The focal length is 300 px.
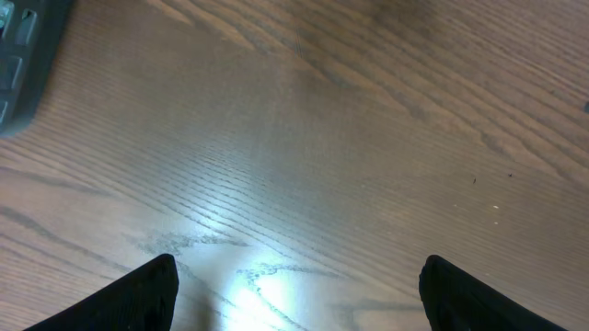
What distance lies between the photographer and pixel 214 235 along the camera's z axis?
0.307 meters

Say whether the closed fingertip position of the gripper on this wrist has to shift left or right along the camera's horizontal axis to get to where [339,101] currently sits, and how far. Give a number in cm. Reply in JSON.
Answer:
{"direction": "right", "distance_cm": 4.2}

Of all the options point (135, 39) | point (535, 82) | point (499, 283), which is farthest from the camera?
point (499, 283)

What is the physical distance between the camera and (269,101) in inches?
11.36

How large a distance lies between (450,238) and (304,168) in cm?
17.5

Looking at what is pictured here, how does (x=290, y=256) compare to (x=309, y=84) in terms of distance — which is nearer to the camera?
(x=309, y=84)

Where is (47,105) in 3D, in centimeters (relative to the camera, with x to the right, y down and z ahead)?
(-23.7, -5.8, 28.0)

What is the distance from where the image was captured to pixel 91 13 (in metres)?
0.270

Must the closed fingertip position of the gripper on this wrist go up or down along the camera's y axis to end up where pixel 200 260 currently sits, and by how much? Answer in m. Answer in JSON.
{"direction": "down", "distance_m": 0.065}

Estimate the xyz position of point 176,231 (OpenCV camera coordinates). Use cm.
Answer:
(-12.3, 6.7, 30.4)

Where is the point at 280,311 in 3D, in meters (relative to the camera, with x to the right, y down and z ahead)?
(-0.018, 0.157, 0.322)

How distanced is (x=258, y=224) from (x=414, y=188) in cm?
16.5

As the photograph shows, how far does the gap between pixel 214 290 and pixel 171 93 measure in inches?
8.11

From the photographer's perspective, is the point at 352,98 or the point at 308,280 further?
the point at 308,280

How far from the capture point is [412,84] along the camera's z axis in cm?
29.1

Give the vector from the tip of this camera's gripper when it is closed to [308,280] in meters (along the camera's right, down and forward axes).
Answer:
(0.013, 0.089, 0.223)

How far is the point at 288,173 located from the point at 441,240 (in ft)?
0.586

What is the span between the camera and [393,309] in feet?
1.075

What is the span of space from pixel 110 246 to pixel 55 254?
5.7 cm

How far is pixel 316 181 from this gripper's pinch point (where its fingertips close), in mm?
209

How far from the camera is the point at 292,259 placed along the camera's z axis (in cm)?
31.4

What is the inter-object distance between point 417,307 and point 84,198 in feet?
1.209

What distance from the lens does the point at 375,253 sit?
0.317m

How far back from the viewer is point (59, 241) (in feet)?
0.986

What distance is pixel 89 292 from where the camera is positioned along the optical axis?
0.310 metres

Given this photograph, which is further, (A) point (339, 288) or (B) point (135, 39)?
(A) point (339, 288)

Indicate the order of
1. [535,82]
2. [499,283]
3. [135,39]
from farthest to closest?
[499,283] > [535,82] > [135,39]
